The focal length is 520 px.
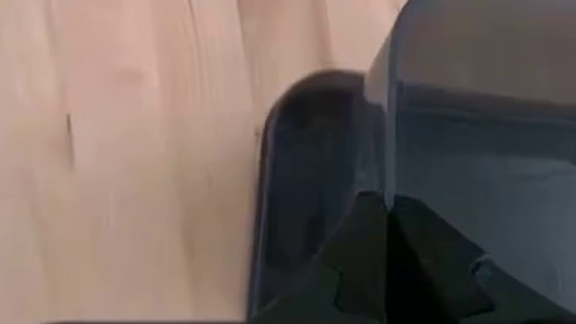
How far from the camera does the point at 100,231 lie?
0.900 ft

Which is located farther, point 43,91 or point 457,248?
point 43,91

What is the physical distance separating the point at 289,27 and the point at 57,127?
0.440 feet

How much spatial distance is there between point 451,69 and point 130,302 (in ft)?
0.649

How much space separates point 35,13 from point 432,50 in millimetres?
208

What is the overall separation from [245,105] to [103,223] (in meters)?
0.095

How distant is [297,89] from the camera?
0.294 m

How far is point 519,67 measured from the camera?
18.2 centimetres

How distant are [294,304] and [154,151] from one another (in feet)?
0.752

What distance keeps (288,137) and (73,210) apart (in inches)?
4.53

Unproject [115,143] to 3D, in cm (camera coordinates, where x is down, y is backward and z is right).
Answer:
(-1.0, -27.7, -8.9)

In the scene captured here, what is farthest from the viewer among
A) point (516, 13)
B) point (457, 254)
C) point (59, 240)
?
point (59, 240)

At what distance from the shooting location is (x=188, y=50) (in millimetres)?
285

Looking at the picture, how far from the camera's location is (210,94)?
11.28 inches

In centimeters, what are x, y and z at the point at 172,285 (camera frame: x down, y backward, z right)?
(6.3, -28.0, -5.9)

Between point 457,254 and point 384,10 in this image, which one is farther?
point 384,10

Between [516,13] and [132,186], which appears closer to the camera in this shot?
[516,13]

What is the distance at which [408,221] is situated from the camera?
8.8 cm

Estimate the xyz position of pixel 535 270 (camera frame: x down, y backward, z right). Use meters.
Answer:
(0.054, -0.248, 0.123)

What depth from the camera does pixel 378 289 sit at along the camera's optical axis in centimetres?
6.7

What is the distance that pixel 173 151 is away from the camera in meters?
0.282

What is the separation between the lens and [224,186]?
11.27 inches

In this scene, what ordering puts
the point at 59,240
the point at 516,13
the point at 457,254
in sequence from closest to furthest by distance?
the point at 457,254
the point at 516,13
the point at 59,240
